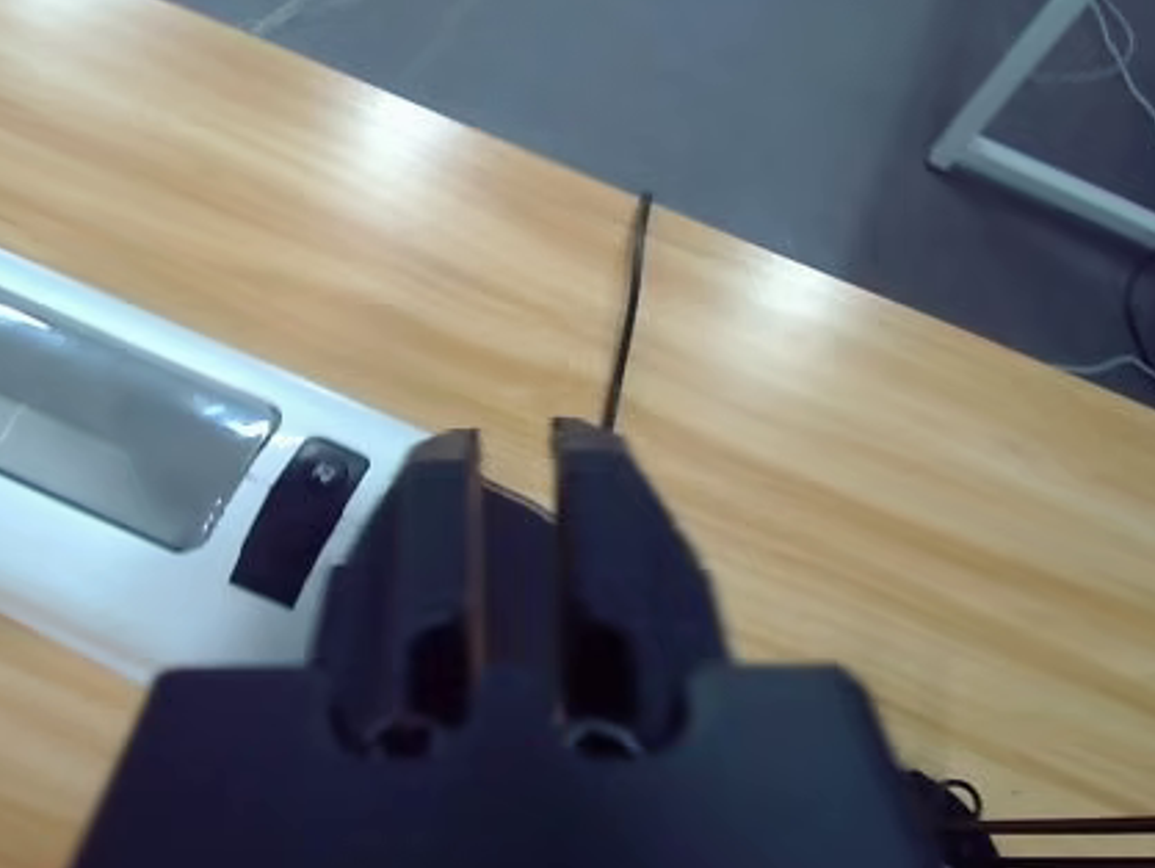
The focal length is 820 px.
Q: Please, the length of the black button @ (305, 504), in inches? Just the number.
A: 1.8
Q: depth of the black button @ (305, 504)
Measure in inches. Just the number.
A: 9.0
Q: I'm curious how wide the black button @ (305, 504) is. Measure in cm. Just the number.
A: 1.9
